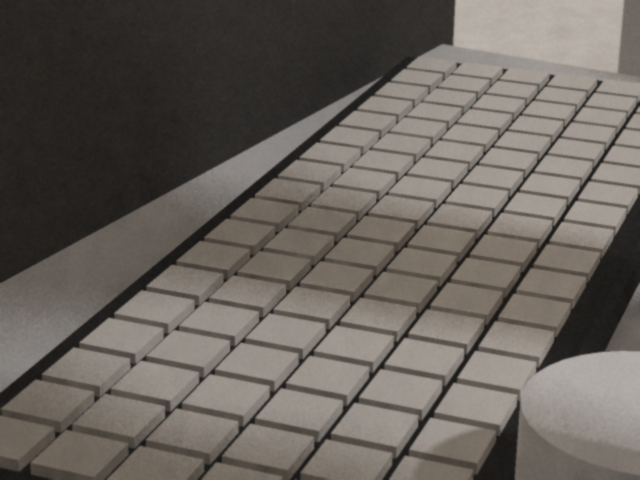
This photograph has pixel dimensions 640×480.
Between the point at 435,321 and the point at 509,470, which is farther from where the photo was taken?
the point at 435,321

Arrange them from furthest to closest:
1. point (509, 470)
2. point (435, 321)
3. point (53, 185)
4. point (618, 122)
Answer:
point (618, 122), point (53, 185), point (435, 321), point (509, 470)

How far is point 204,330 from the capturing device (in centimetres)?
42.8

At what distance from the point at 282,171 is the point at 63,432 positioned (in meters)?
0.19

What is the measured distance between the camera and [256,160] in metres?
0.60

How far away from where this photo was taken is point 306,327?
0.43 metres

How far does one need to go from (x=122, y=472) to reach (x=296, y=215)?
0.16 meters

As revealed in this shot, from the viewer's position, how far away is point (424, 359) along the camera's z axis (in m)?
0.41

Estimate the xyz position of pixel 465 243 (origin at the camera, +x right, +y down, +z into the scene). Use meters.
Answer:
(0.043, 0.001, 0.484)

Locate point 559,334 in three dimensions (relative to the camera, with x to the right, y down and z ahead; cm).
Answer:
(6.4, 2.5, 43.6)

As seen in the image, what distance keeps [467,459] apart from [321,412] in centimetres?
3.9

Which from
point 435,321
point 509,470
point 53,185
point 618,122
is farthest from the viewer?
point 618,122

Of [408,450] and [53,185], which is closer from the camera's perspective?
[408,450]

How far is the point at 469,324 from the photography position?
0.43 metres

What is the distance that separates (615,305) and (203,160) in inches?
7.11

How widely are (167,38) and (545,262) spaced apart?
156 mm

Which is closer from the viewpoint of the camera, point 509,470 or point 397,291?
point 509,470

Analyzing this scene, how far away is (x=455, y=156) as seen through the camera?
554 mm

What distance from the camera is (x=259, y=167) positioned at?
590 mm

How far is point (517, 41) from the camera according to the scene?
10.901 feet

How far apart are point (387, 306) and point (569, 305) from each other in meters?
0.05

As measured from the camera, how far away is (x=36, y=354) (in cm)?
45.1

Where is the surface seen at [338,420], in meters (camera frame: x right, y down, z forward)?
(0.004, 0.043, 0.391)
